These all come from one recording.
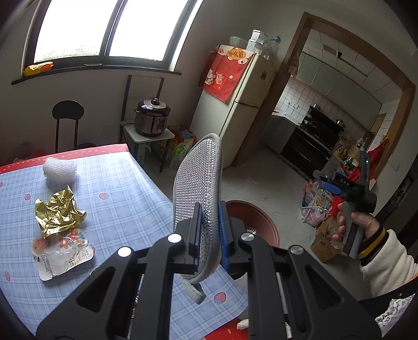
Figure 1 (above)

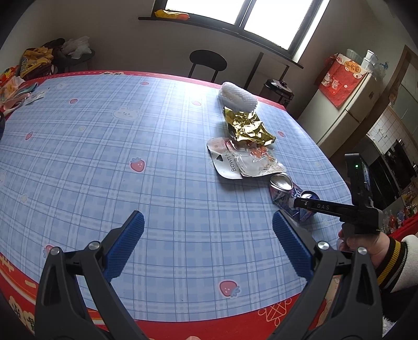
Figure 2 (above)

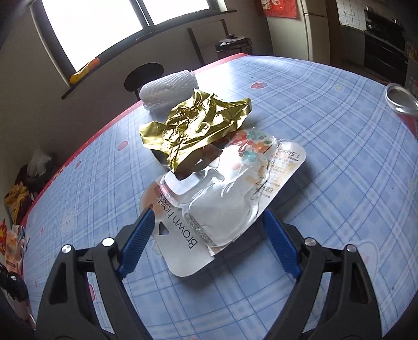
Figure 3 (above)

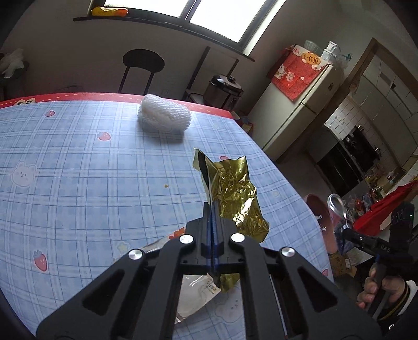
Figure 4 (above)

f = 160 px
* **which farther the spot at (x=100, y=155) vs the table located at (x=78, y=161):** the spot at (x=100, y=155)
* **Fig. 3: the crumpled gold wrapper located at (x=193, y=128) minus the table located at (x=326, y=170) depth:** 0.07 m
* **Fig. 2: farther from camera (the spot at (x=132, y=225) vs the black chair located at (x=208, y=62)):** the black chair located at (x=208, y=62)
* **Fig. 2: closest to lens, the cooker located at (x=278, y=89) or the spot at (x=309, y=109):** the cooker located at (x=278, y=89)
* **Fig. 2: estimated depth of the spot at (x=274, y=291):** 0.18 m
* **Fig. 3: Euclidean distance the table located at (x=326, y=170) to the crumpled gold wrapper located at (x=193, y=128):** 0.16 m
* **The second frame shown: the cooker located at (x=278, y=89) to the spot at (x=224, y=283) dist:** 1.30 m
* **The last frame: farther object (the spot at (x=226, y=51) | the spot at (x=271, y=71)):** the spot at (x=271, y=71)
